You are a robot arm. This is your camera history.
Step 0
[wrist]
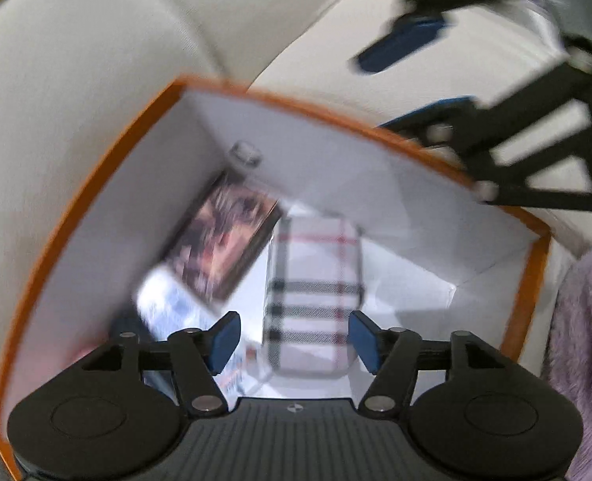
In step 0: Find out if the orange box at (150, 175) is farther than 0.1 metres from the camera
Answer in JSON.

{"result": true}

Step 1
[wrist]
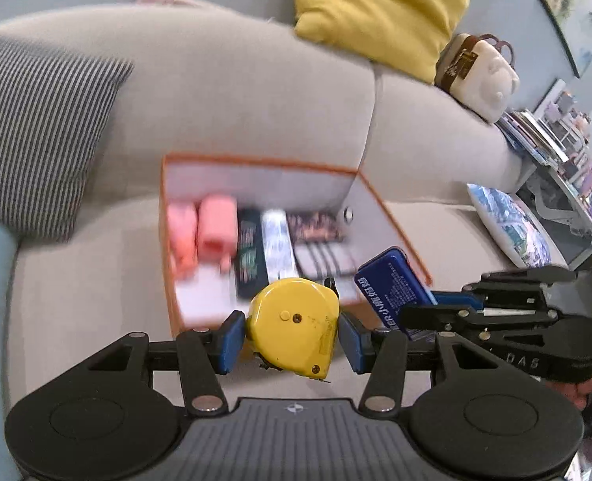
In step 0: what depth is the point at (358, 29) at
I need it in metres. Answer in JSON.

{"result_m": 0.332}

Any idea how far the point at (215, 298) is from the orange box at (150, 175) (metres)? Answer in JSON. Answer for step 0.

{"result_m": 0.102}

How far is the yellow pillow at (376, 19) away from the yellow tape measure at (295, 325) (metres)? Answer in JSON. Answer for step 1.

{"result_m": 0.555}

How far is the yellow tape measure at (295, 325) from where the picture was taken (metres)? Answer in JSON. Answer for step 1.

{"result_m": 0.142}

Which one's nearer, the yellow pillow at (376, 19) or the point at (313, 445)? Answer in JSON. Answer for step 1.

{"result": "point at (313, 445)"}

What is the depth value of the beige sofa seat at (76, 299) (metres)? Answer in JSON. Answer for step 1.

{"result_m": 0.275}

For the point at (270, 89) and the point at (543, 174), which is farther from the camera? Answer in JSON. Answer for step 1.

{"result": "point at (543, 174)"}

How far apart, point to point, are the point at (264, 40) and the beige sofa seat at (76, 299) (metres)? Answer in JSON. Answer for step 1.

{"result_m": 0.457}

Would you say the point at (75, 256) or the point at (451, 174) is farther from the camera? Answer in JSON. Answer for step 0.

{"result": "point at (75, 256)"}

